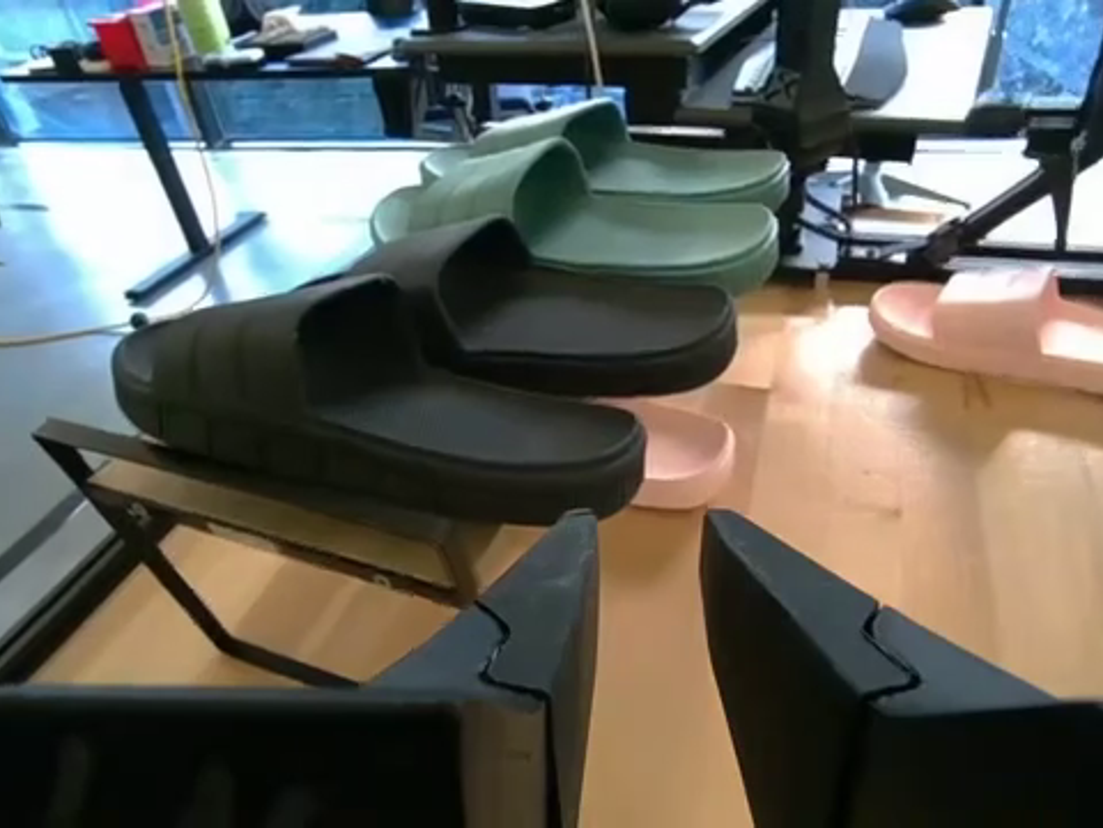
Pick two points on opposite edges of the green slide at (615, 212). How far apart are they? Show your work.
Real span: about 20.9 cm
Edge pixels: (427, 184), (775, 236)
Span in the image = sqrt((775 - 427)^2 + (236 - 184)^2) = 352 px
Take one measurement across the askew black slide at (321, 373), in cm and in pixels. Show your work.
Real span: about 21.1 cm
Edge pixels: (141, 328), (643, 454)
Span in the image = sqrt((643 - 141)^2 + (454 - 328)^2) = 518 px
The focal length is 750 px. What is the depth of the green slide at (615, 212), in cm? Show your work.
Distance = focal length * real span / span in the image = 750 * 20.9 / 352 = 44.5 cm
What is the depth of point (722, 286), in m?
0.391
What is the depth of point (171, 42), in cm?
243.3
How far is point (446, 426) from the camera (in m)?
0.280
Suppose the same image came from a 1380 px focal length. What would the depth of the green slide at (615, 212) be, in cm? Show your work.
Distance = focal length * real span / span in the image = 1380 * 20.9 / 352 = 81.9 cm
